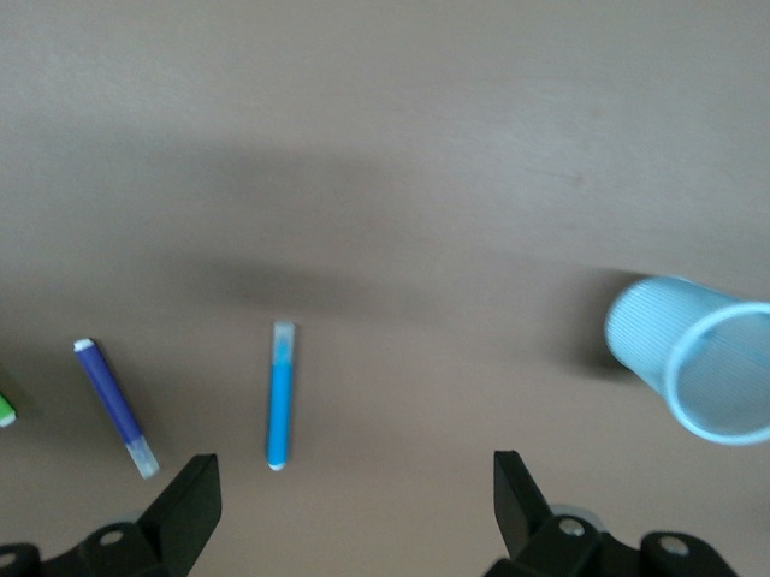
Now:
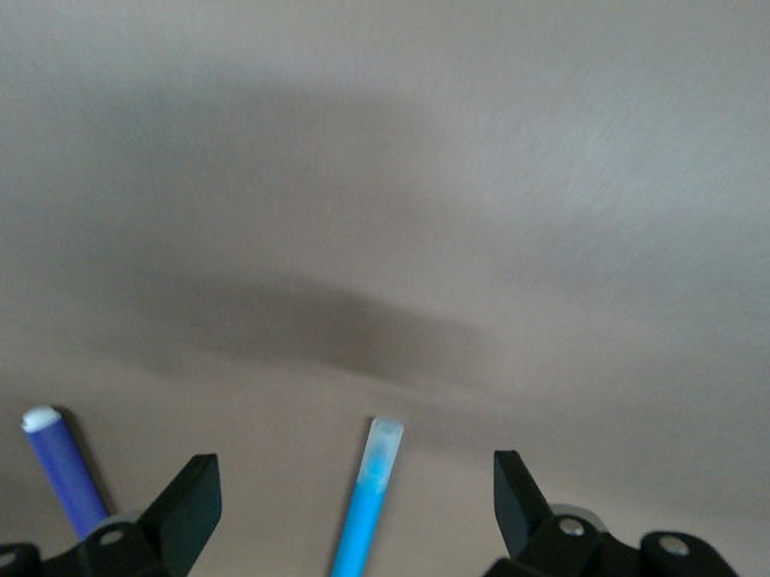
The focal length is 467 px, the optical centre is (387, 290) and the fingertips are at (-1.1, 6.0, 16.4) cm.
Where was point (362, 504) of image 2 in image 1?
[276, 374]
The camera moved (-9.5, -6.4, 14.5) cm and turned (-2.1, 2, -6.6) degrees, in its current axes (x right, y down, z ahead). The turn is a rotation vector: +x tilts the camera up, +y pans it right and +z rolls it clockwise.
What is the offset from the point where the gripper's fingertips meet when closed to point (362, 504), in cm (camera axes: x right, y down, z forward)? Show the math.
Same point in image 1: (276, 374)
Lens distortion: small
Corrected for the turn = (276, 374) rotated by (2.1, -2, 6.6) degrees = (251, 343)
Parallax in y = 343 − 504 = -161 px
Pixels from centre = 343 − 290 = 53 px
Depth = (focal length × move down − pixels from centre × move ahead) / parallax = (467 × (-6.4) − 53 × 14.5) / (-161) = (-2988.8 − 768.5) / (-161) = -3757.3 / (-161) = 23.3 cm
Right of the camera = (x − centre x) × depth / focal length = (362 − 387) × 23.3 / 467 = -1.2 cm
Down from the camera = (y − centre y) × depth / focal length = (504 − 290) × 23.3 / 467 = 10.7 cm
From the fingertips = (right, down, depth) − fingertips = (-1.2, 10.7, 23.3) − (-1.1, 6.0, 16.4) = (-0.1, 4.7, 6.9) cm
Between the fingers? no
